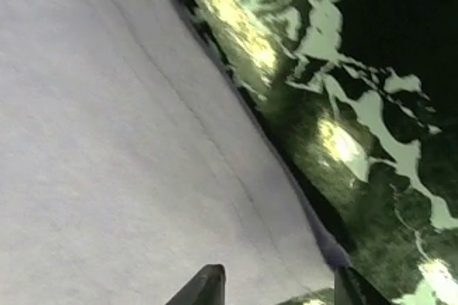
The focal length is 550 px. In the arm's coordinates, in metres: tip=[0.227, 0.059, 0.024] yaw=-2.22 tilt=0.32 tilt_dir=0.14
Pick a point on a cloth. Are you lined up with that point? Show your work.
Cloth: at (45, 153)
Spot straight below the gripper: (291, 238)
Offset right in the image ≈ -0.072 m
Offset up in the image ≈ 0.023 m
Image right, in the arm's axes = (cos(yaw), sin(yaw)) = (cos(-2.22), sin(-2.22)) = (-0.605, -0.797)
Image up, in the arm's axes = (-sin(yaw), cos(yaw)) = (0.797, -0.605)
Move = offset right · image right + offset up · image up = -0.072 · (-0.605, -0.797) + 0.023 · (0.797, -0.605) = (0.062, 0.043) m
Target = tip + move = (0.227, 0.059) + (0.062, 0.043) = (0.289, 0.102) m
Distance to move = √(0.062² + 0.043²) = 0.075 m
Lined up (within 0.02 m)? 0.075 ≥ 0.02, so no
